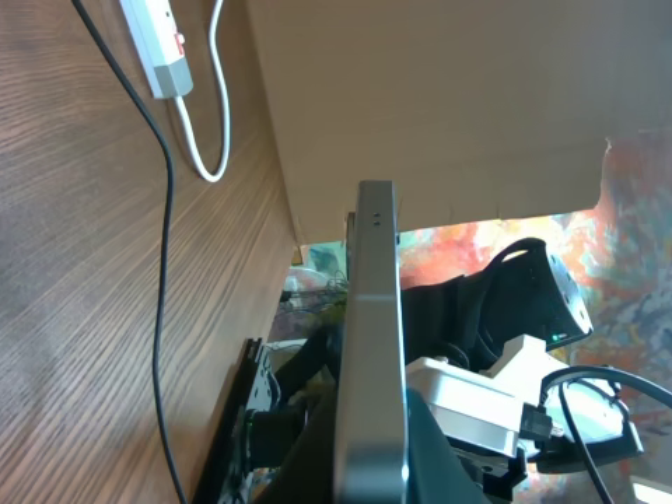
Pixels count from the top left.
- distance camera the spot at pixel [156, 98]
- about 44.5 centimetres
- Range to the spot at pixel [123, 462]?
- about 34.9 centimetres
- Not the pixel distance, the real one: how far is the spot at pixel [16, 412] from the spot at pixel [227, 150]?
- about 41.3 centimetres
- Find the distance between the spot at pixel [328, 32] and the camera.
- about 79.3 centimetres
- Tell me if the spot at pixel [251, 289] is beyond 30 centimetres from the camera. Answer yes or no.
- yes
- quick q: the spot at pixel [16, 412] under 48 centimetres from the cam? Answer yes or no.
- yes
